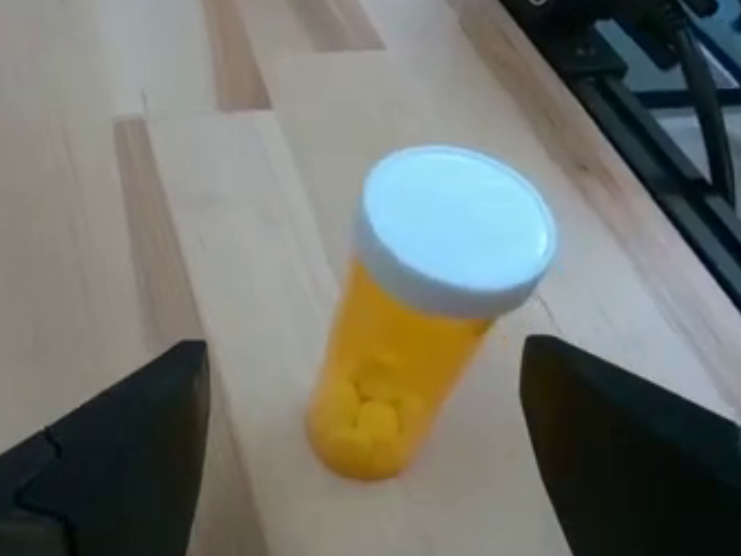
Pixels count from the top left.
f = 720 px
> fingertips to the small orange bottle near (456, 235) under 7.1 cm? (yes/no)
Yes.
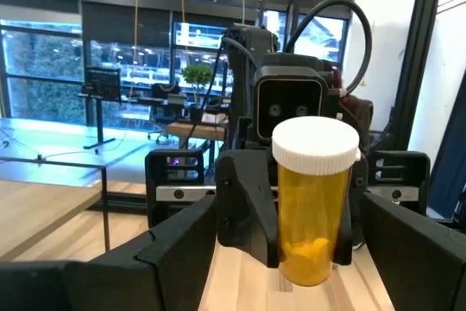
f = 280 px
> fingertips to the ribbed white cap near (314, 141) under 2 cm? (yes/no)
No.
